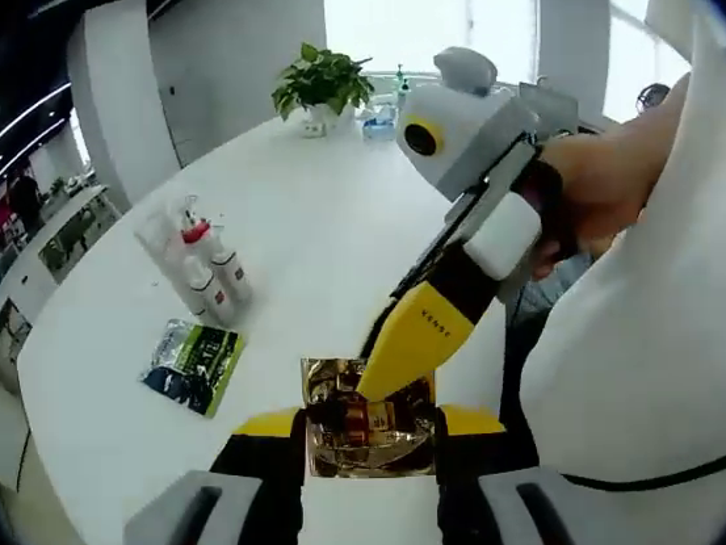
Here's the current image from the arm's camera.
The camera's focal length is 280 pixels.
Query: How far off is the gold reflective jar at (366,430) from whoever took this picture? Answer in cm. Digits only.
Result: 10.3
Query: Tell me which of the surface at (384,168) and the surface at (243,264) sits nearer to the lens.
Result: surface at (243,264)
Query: So which is further, the surface at (160,158) or the surface at (225,258)?
Result: surface at (160,158)
Query: Using depth, how far is the white worktop at (327,226) from the surface at (225,258)? Answer in cm. Digits only.
Result: 21.9
Query: Who is nearer to the camera, the surface at (264,342) or the white worktop at (327,226)?
Result: surface at (264,342)
